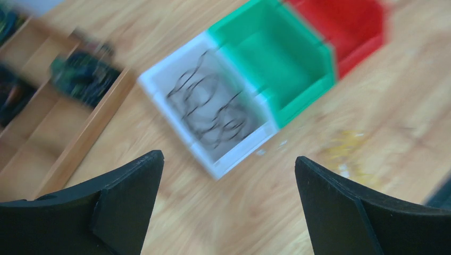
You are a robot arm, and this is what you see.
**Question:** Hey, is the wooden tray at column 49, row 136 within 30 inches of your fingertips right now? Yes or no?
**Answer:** Yes.

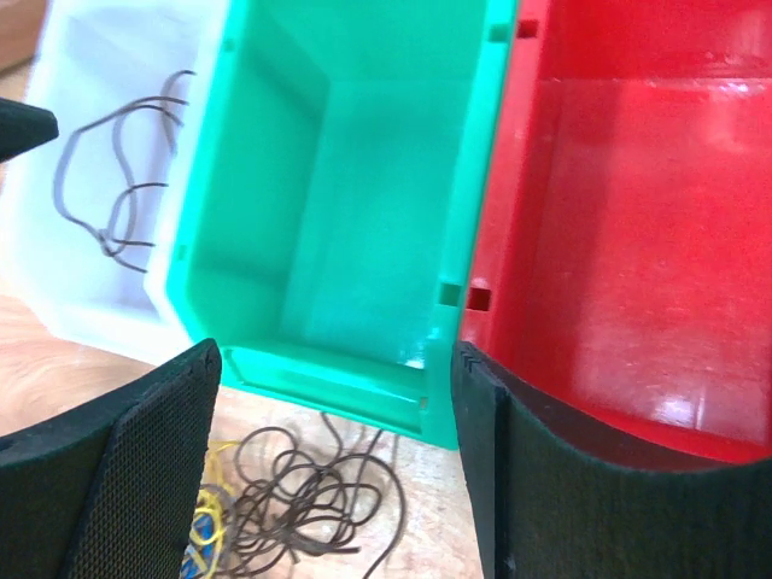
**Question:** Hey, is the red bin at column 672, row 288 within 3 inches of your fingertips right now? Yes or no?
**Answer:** No.

